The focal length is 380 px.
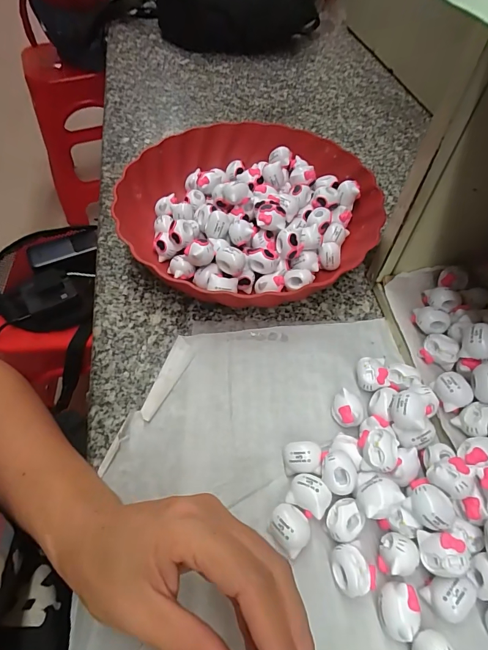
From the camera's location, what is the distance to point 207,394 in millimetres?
282

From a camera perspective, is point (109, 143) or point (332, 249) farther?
point (109, 143)

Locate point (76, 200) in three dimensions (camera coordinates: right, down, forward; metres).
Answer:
(-0.722, -0.540, 1.629)

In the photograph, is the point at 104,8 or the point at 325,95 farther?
the point at 104,8

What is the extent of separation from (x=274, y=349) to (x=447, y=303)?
0.141 metres

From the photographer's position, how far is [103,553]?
161 mm

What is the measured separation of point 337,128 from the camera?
511 millimetres

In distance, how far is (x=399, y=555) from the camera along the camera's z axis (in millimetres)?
206

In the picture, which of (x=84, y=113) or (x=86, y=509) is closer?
(x=86, y=509)

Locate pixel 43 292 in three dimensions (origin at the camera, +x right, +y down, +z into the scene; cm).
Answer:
(-33.3, -5.3, 62.6)

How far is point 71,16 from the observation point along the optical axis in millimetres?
1060

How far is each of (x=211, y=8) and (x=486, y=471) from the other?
2.326 ft

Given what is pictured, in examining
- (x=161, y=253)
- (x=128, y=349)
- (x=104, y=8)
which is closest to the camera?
(x=128, y=349)

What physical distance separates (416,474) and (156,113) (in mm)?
545

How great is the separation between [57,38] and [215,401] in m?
1.423

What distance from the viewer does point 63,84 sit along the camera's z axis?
1243 millimetres

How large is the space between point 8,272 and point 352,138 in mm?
593

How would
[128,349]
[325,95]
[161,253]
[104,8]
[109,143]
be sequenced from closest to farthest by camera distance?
[128,349], [161,253], [109,143], [325,95], [104,8]

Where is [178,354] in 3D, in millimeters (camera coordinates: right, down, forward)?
(-52, 23, 298)

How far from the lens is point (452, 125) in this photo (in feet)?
0.695

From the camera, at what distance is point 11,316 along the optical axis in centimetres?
61.8

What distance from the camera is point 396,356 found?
0.990 ft

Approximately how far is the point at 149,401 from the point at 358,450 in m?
0.149
